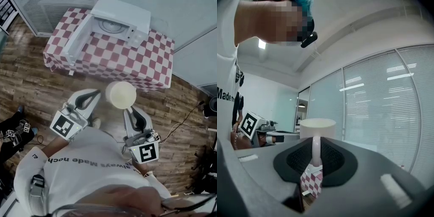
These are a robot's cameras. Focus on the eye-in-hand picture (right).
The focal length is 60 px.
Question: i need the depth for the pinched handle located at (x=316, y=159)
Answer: around 9.1 cm

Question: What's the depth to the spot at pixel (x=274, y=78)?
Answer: around 197.9 cm

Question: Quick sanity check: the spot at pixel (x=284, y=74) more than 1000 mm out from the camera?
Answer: yes

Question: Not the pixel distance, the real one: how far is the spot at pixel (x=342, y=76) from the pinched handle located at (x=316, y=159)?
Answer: around 151.0 cm

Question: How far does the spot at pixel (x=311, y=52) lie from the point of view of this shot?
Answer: around 186.0 cm

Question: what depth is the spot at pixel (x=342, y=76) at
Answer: around 131.2 cm

